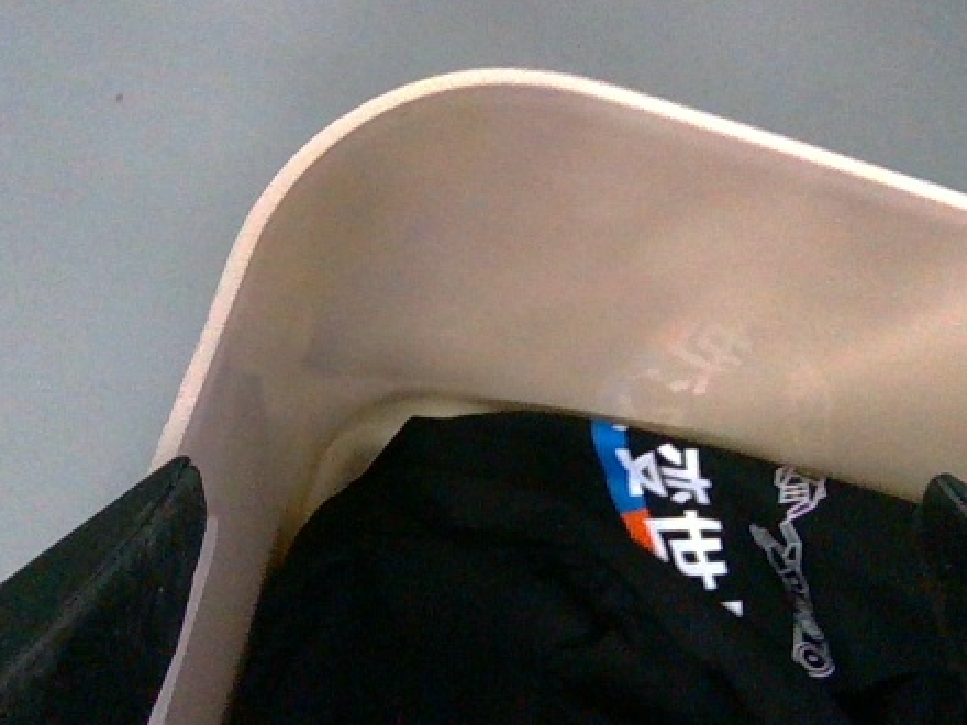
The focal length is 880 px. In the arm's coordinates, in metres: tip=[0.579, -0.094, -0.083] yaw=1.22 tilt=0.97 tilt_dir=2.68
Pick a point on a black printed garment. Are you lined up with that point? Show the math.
Black printed garment: pixel (475, 671)
Going straight down, the gripper lands at: (394, 652)
Error right in the picture ≈ 0.026 m
Error up in the picture ≈ -0.005 m
Picture right, in the arm's axes = (cos(yaw), sin(yaw)) = (cos(1.22), sin(1.22)) = (0.344, 0.939)
Picture up, in the arm's axes = (-sin(yaw), cos(yaw)) = (-0.939, 0.344)
Move = error right × picture right + error up × picture up = 0.026 × (0.344, 0.939) + (-0.005) × (-0.939, 0.344) = (0.014, 0.023) m
Target = tip + move = (0.579, -0.094) + (0.014, 0.023) = (0.593, -0.071) m
Distance to move = √(0.014² + 0.023²) = 0.027 m
Lined up (within 0.02 m)? 0.027 ≥ 0.02, so no
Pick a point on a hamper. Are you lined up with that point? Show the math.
Hamper: pixel (653, 253)
Going straight down, the gripper lands at: (394, 652)
Error right in the picture ≈ 0.044 m
Error up in the picture ≈ 0.076 m
Picture right, in the arm's axes = (cos(yaw), sin(yaw)) = (cos(1.22), sin(1.22)) = (0.344, 0.939)
Picture up, in the arm's axes = (-sin(yaw), cos(yaw)) = (-0.939, 0.344)
Move = error right × picture right + error up × picture up = 0.044 × (0.344, 0.939) + 0.076 × (-0.939, 0.344) = (-0.056, 0.067) m
Target = tip + move = (0.579, -0.094) + (-0.056, 0.067) = (0.523, -0.027) m
Distance to move = √((-0.056)² + 0.067²) = 0.087 m
Lined up (within 0.02 m)? 0.087 ≥ 0.02, so no
